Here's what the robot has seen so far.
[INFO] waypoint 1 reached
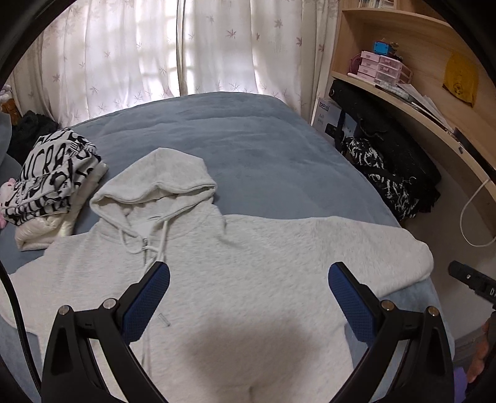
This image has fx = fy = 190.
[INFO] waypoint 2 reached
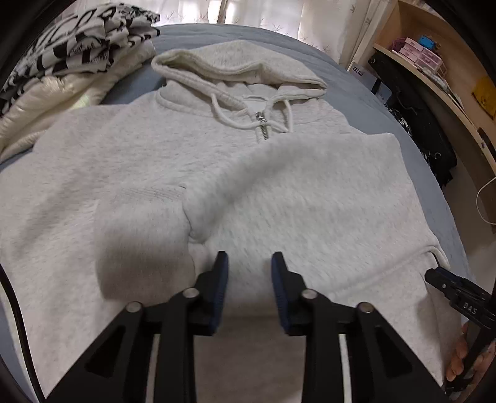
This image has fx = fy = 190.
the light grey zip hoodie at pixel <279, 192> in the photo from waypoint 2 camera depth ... 16.0 cm
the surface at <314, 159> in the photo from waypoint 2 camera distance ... 18.3 cm
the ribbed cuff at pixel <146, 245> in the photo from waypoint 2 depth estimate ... 9.3 cm
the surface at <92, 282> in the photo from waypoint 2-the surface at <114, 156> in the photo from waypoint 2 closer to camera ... The surface at <92, 282> in the photo from waypoint 2
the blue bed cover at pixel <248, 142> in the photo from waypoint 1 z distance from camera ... 59.1 cm
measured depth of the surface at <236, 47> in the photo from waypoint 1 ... 79.6 cm
